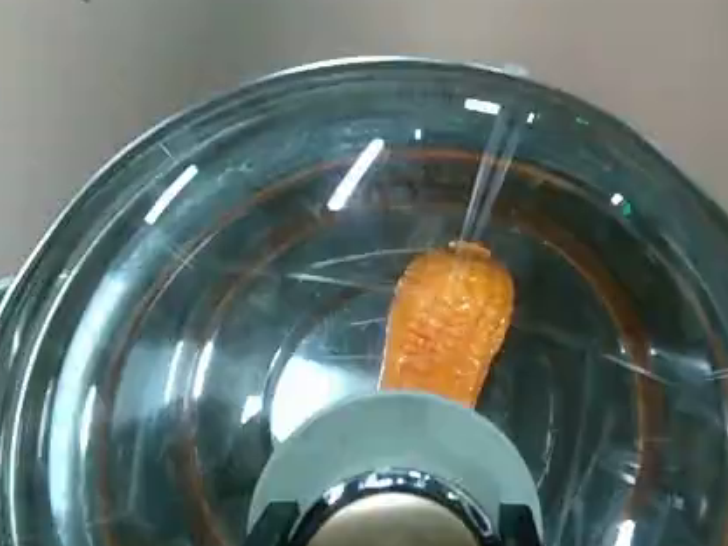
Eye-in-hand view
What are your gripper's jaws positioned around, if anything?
A rounded, pale-topped part with a shiny rim
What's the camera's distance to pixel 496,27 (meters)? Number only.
0.333
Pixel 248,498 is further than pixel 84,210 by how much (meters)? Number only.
0.046
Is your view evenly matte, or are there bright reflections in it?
Bright reflections
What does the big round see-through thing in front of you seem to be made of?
Clear glass or plastic
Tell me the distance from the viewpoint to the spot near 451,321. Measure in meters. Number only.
0.234
